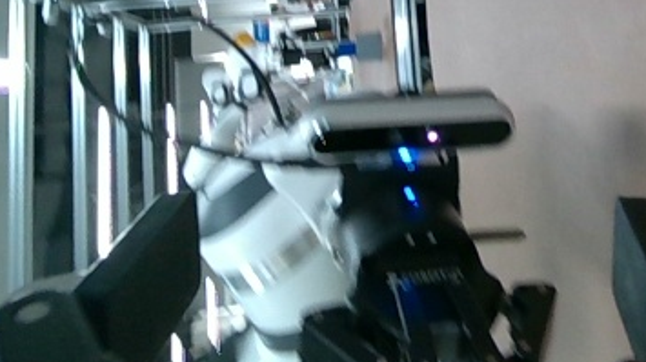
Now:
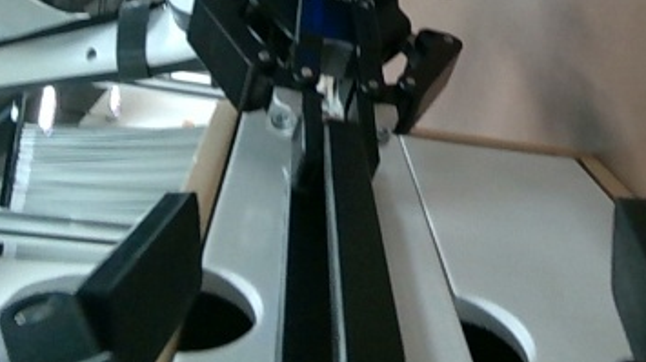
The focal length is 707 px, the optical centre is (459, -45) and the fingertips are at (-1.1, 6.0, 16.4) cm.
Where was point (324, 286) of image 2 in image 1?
out of view
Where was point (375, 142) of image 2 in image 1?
out of view
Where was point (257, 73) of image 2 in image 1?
out of view
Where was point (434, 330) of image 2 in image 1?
out of view
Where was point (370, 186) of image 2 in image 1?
out of view
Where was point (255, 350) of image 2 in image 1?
out of view
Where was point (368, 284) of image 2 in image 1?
out of view
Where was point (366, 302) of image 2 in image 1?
out of view
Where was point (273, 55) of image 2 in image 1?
[390, 361]
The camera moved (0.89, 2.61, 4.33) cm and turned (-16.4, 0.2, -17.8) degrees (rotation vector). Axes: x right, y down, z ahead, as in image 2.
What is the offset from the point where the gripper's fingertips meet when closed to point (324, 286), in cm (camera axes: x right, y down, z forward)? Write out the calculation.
Match in image 1: out of view, so can't triangulate
Depth by eye ≈ 18.6 cm
Right of the camera = (x − centre x) × depth / focal length = (324 − 459) × 18.6 / 707 = -3.6 cm
Down from the camera = (y − centre y) × depth / focal length = (286 − (-45)) × 18.6 / 707 = 8.7 cm
Offset = (right, down, depth) − fingertips = (-3.6, 8.7, 18.6) − (-1.1, 6.0, 16.4) = (-2.5, 2.7, 2.2) cm
Would the fingertips close on that exact spot? no
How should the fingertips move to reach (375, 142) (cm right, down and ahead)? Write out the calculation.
Match in image 1: out of view, so can't triangulate
Depth by eye ≈ 25.9 cm
Right of the camera = (x − centre x) × depth / focal length = (375 − 459) × 25.9 / 707 = -3.1 cm
Down from the camera = (y − centre y) × depth / focal length = (142 − (-45)) × 25.9 / 707 = 6.9 cm
Offset = (right, down, depth) − fingertips = (-3.1, 6.9, 25.9) − (-1.1, 6.0, 16.4) = (-2.0, 0.9, 9.5) cm
Would the fingertips close on that exact spot? no
